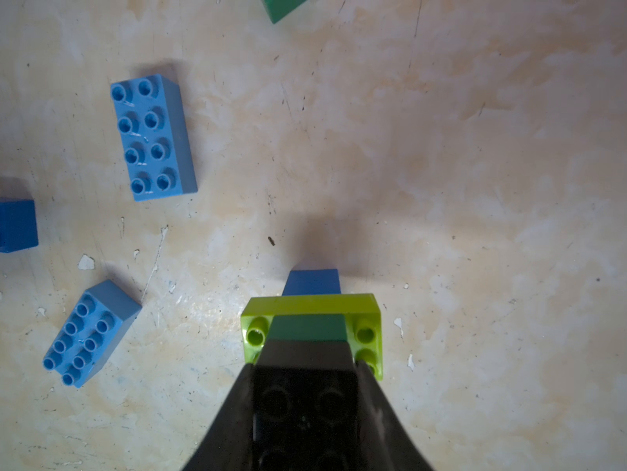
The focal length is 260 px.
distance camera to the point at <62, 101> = 163 mm
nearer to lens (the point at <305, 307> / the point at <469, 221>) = the point at <305, 307>
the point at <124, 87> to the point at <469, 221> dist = 212 mm
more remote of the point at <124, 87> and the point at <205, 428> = the point at <205, 428>
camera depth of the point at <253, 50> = 154 mm
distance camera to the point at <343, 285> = 177 mm
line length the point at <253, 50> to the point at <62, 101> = 131 mm
